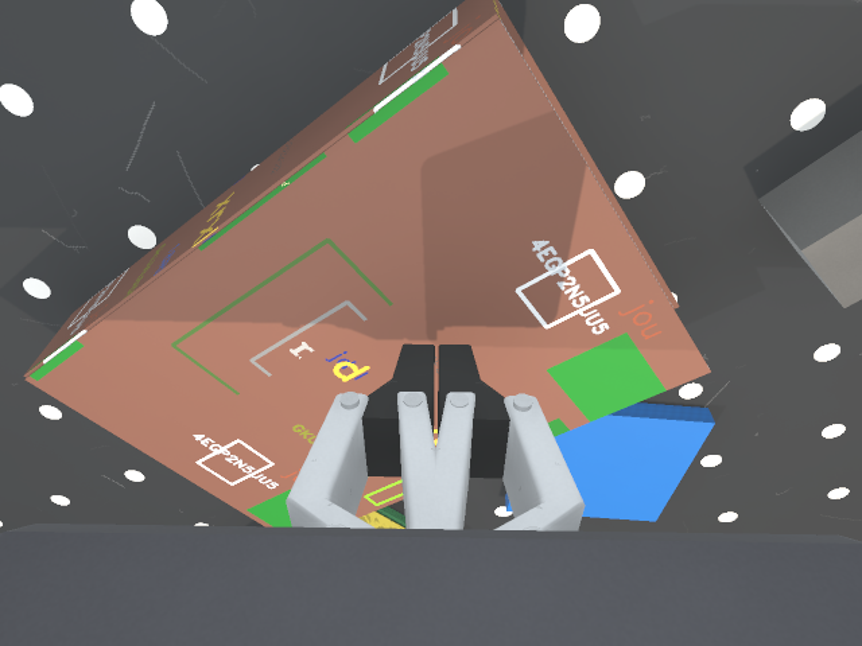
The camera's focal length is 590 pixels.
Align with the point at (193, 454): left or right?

left

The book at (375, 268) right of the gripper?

no

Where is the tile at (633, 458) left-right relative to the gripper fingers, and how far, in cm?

right 8.9

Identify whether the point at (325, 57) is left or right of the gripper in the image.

left

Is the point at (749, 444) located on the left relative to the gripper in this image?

no

